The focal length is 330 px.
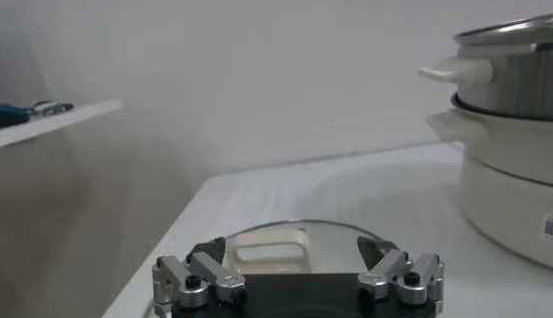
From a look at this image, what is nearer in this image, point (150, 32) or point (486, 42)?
point (486, 42)

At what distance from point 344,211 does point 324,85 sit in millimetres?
295

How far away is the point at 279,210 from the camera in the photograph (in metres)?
0.530

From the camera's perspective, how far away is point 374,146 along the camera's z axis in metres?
0.706

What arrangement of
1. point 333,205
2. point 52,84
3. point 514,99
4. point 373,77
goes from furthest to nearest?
1. point 52,84
2. point 373,77
3. point 333,205
4. point 514,99

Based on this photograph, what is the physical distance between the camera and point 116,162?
774 mm

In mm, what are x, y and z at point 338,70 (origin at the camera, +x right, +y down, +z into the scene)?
(125, -177, 666)

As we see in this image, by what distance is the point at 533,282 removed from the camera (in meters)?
0.296

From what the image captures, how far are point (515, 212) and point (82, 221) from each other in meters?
0.898

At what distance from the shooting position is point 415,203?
0.471 meters

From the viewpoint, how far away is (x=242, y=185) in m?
0.665

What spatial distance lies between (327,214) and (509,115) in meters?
0.264

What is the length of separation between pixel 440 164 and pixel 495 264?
28.6 cm

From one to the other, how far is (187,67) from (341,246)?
495 millimetres

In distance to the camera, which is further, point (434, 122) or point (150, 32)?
point (150, 32)

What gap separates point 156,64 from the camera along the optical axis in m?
0.698

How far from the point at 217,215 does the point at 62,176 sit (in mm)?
494

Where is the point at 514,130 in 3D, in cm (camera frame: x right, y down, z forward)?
(21.1, -2.5, 29.1)

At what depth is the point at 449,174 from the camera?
0.540 metres

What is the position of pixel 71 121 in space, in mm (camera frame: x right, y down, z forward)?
(-315, -57, 502)

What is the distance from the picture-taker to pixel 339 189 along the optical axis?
1.841 feet

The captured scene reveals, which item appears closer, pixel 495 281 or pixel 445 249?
pixel 495 281

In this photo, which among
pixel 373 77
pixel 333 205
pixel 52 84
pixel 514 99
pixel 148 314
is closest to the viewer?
pixel 514 99
